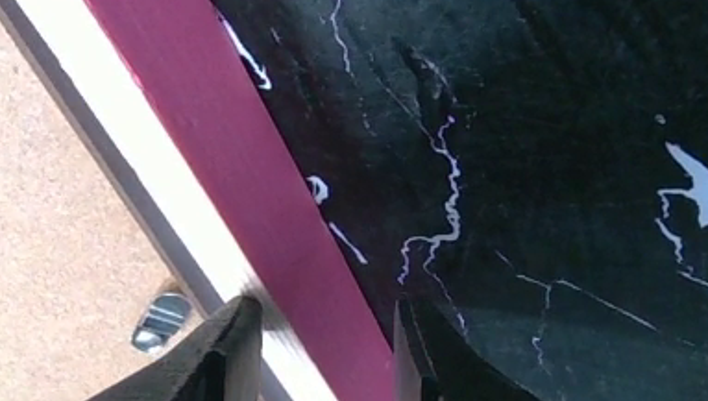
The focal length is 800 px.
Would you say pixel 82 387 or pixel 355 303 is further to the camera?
pixel 82 387

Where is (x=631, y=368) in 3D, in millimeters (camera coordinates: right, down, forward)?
(49, 30, 141)

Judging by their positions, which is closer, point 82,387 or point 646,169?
point 646,169

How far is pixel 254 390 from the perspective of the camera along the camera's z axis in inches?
6.00

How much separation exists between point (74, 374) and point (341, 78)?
12.0cm

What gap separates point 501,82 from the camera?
0.353 feet

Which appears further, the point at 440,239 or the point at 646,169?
the point at 440,239

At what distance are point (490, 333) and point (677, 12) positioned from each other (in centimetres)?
8.2

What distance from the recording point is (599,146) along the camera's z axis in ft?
0.35

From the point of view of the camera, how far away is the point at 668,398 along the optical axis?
142 mm

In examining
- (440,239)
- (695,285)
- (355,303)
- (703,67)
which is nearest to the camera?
(703,67)

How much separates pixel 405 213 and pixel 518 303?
1.04 inches

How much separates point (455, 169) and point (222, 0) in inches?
1.73

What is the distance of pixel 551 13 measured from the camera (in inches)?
3.79

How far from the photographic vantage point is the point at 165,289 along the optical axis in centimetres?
16.7

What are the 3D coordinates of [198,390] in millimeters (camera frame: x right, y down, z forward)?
(-19, 24, 100)

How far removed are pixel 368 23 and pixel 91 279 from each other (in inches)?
3.70

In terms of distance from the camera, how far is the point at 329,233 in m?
0.16

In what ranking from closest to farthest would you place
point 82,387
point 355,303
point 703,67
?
1. point 703,67
2. point 355,303
3. point 82,387

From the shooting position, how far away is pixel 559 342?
0.14 metres

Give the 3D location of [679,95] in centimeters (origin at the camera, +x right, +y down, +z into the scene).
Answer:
(3.9, -1.3, 9.6)

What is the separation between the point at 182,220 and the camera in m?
0.15
